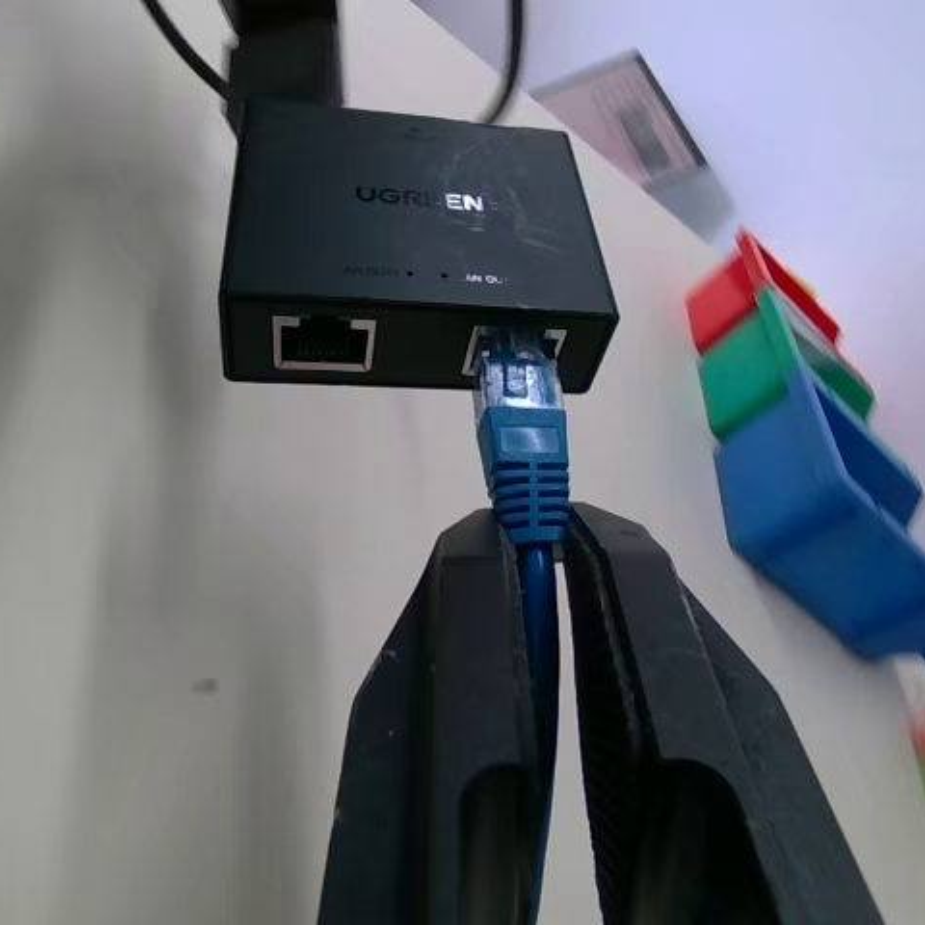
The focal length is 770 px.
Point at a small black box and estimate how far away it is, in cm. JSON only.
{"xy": [386, 236], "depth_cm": 12.4}
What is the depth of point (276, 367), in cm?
12.6
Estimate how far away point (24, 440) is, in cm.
20.9
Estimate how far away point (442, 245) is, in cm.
12.5
